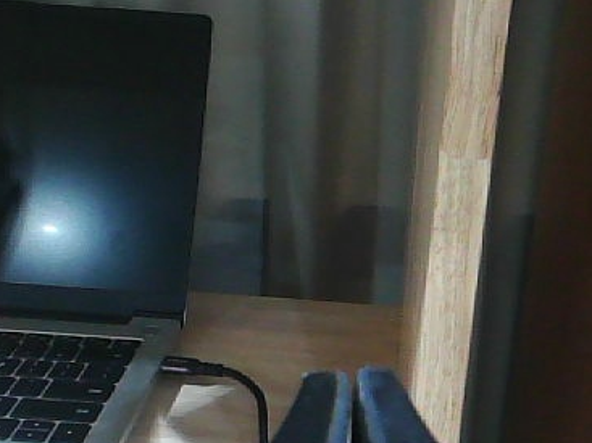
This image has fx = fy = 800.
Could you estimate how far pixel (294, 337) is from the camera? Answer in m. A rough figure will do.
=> Roughly 0.57 meters from the viewpoint.
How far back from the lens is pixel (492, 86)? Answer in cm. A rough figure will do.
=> Approximately 24 centimeters.
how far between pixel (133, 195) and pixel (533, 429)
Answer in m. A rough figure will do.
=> My estimate is 0.40 meters.
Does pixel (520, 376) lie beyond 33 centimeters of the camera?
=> Yes
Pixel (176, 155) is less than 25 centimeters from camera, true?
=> No
